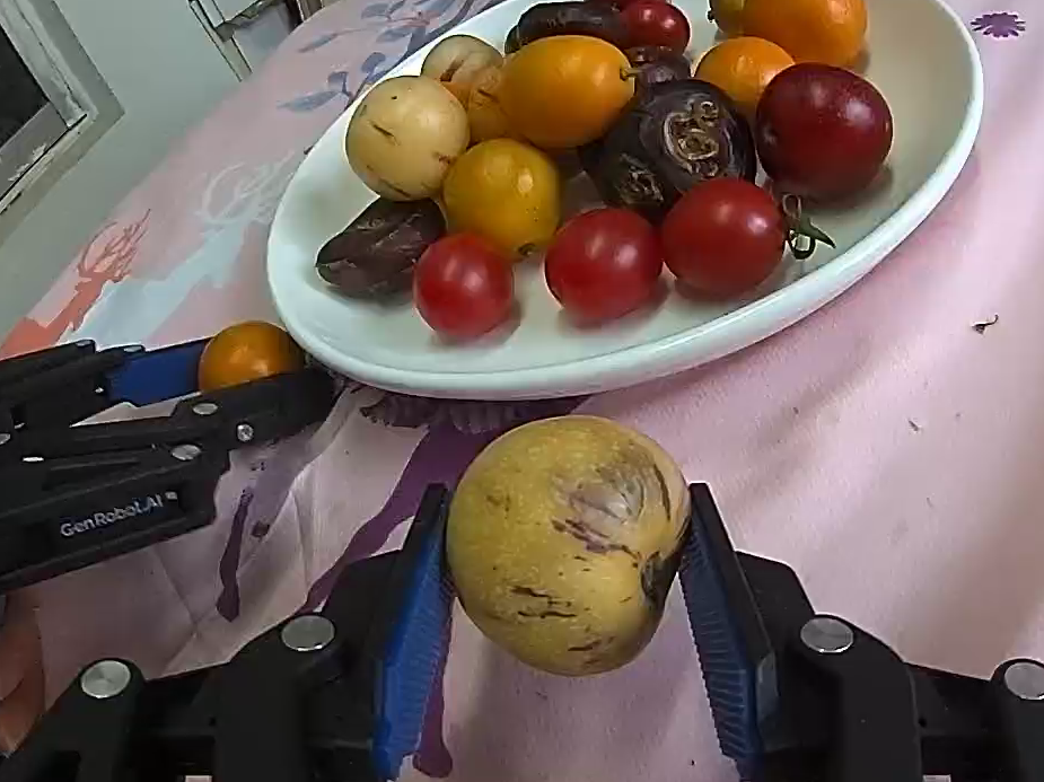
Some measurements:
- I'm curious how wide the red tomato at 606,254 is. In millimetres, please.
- 30 millimetres.
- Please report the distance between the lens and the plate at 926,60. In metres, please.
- 0.194 metres.
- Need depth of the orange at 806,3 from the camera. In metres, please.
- 0.210 metres.
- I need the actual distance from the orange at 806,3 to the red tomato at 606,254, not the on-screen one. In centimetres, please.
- 12.1 centimetres.
